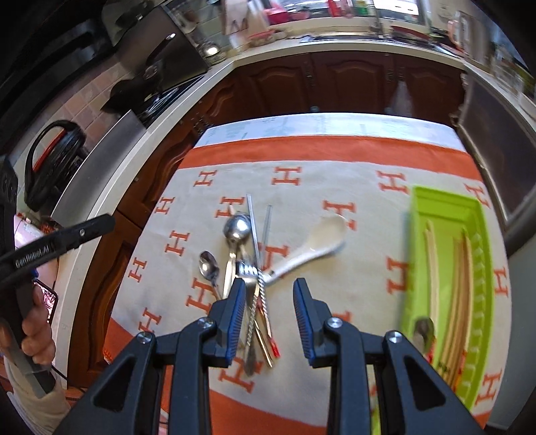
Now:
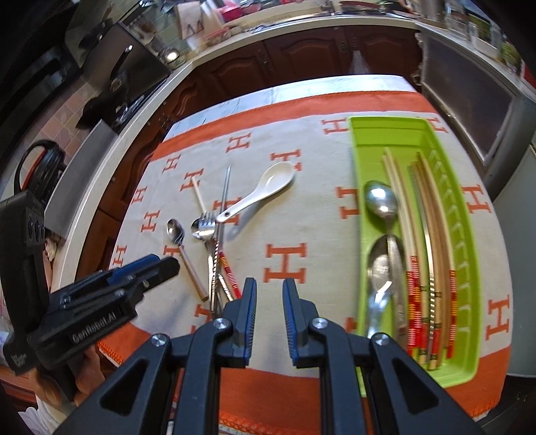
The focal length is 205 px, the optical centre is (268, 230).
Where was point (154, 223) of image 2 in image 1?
[182, 247]
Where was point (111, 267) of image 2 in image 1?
[125, 278]
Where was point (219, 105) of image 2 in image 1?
[263, 120]
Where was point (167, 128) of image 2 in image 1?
[200, 130]
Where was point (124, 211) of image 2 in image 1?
[145, 218]
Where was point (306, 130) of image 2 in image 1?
[361, 180]
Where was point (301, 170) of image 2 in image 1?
[355, 230]
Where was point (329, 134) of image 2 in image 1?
[385, 191]
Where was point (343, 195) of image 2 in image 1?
[392, 267]
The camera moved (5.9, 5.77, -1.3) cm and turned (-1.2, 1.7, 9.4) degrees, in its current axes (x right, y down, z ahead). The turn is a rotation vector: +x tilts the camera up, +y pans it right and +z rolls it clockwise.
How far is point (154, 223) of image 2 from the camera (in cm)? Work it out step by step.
In image 1: (182, 247)
Lens distortion: too large to triangulate
Estimated depth ~ 33.3 cm
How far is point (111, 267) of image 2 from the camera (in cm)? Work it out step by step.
In image 1: (125, 278)
Lens distortion: too large to triangulate
Estimated depth ~ 33.9 cm
